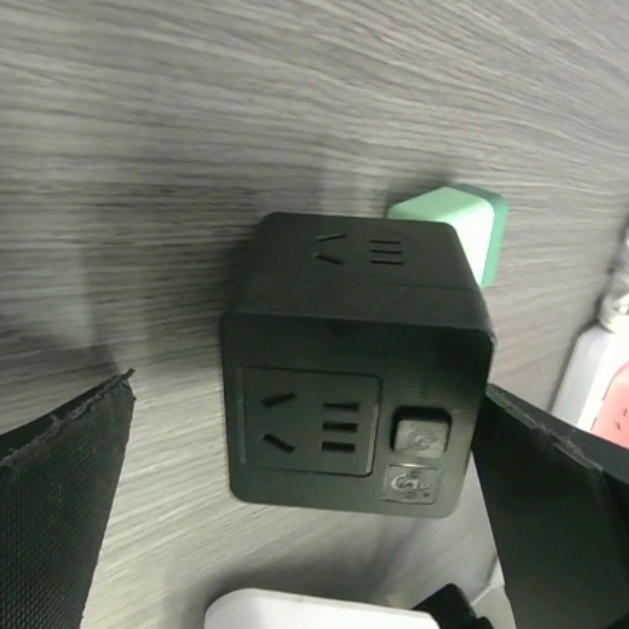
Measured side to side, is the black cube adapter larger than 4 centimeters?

yes

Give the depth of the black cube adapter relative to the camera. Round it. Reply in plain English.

Estimated at 11 centimeters.

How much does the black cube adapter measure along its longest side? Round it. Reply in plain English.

Estimated 8 centimeters.

